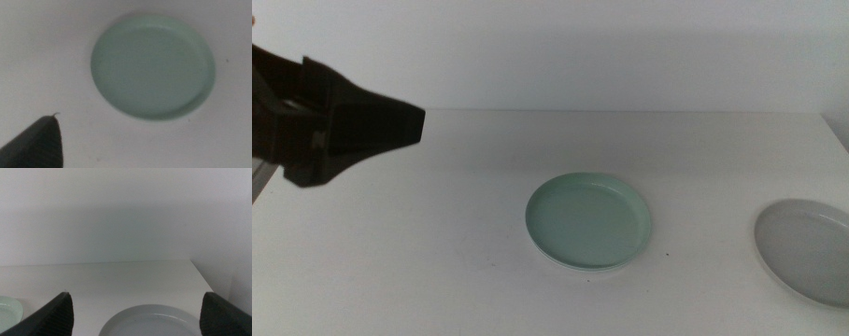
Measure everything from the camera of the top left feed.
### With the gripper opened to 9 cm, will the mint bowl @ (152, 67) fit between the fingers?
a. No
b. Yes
a

